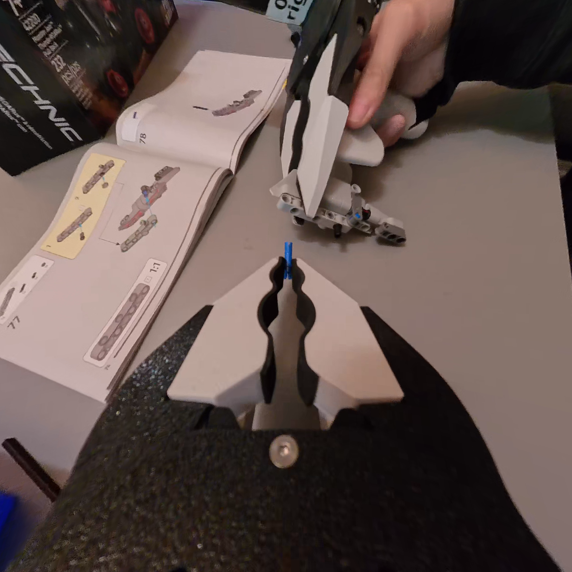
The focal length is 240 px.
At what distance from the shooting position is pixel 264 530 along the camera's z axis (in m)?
0.040

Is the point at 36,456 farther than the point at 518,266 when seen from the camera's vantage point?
No

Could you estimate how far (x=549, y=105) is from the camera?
9.30 inches

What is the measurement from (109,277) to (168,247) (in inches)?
1.87

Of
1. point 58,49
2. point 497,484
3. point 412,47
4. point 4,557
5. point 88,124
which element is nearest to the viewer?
point 497,484

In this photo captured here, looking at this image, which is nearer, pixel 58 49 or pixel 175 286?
pixel 175 286

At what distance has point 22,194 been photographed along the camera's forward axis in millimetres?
222

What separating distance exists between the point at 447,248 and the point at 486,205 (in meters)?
0.056

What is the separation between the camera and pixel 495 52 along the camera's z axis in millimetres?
174

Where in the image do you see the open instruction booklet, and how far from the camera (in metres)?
[123,216], 0.195 metres

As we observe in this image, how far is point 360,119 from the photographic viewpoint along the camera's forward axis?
150 millimetres

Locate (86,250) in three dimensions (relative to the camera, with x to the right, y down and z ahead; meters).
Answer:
(-0.158, -0.028, 0.190)

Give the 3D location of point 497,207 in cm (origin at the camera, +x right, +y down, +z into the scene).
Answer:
(16.8, -6.3, 19.2)

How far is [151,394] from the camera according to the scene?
0.211 feet

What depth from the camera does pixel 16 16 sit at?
0.565ft

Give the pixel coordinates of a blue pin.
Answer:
(288, 258)

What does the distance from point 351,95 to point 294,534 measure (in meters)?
0.202

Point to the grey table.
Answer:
[434,294]

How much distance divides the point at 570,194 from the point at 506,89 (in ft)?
0.448

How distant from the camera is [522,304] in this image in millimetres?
160

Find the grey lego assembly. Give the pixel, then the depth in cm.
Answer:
(337, 213), 16.2 cm
